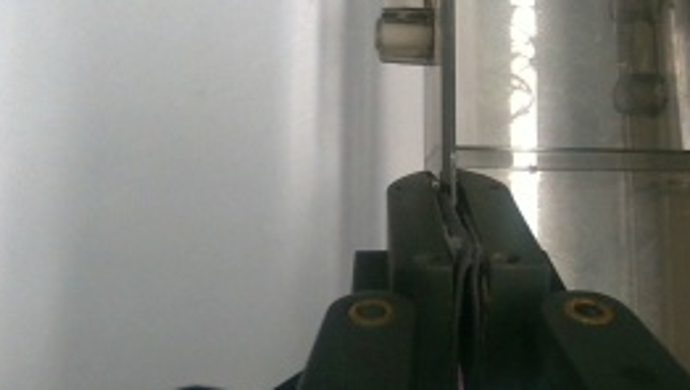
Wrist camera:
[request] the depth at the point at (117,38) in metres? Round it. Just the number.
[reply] 0.16
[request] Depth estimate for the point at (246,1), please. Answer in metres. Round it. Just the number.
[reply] 0.16
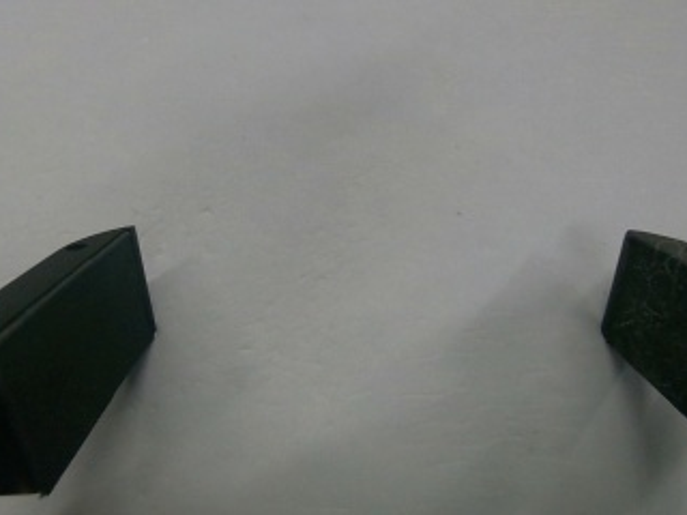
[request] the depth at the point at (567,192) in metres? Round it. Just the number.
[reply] 0.14
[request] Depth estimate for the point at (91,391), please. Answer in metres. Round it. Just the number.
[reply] 0.08
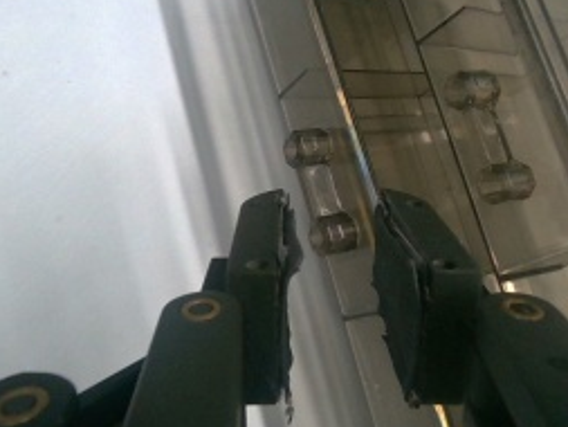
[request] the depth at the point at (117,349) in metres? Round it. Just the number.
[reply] 0.15
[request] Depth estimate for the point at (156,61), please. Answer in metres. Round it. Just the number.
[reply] 0.18
